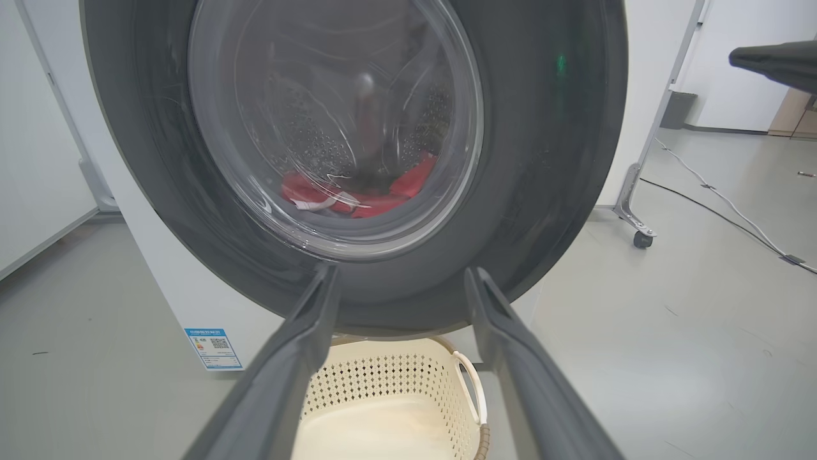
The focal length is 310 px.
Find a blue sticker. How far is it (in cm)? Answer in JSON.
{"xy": [215, 348], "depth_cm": 53.0}
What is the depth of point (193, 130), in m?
0.308
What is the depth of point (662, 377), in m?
0.572
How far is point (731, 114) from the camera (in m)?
2.599
